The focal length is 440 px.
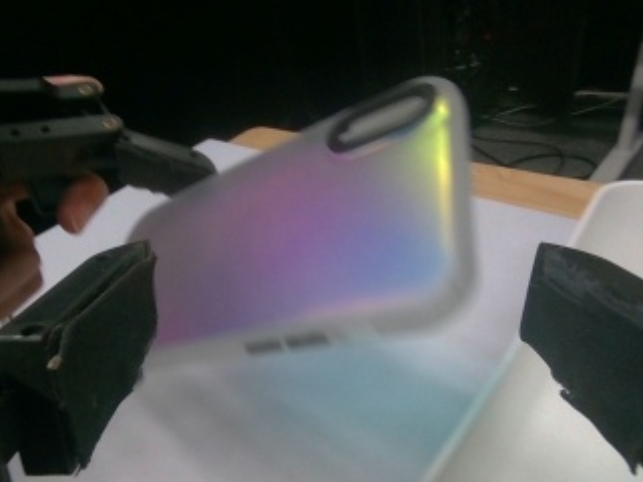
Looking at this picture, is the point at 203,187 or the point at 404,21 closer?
the point at 203,187

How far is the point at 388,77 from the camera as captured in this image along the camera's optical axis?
1.513m

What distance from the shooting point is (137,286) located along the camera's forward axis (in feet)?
0.270

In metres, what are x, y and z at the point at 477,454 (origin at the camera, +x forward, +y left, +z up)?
(0.186, -0.065, -0.089)

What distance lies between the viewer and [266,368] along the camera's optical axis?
31.5 cm

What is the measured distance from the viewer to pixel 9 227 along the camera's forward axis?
193mm

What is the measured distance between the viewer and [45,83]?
16.7 centimetres

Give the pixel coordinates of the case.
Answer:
(322, 231)

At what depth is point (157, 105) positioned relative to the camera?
1.267 meters

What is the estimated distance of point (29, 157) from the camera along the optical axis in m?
0.154

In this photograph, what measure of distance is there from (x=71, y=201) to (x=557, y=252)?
17.0 cm

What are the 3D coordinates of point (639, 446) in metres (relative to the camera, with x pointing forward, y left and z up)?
(0.072, -0.050, -0.032)

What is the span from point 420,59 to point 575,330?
1512mm

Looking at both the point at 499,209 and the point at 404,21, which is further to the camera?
the point at 404,21

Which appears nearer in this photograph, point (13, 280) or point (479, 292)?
point (13, 280)

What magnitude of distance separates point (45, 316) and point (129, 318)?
0.058 feet

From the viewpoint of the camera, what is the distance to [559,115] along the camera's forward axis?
186.4 cm
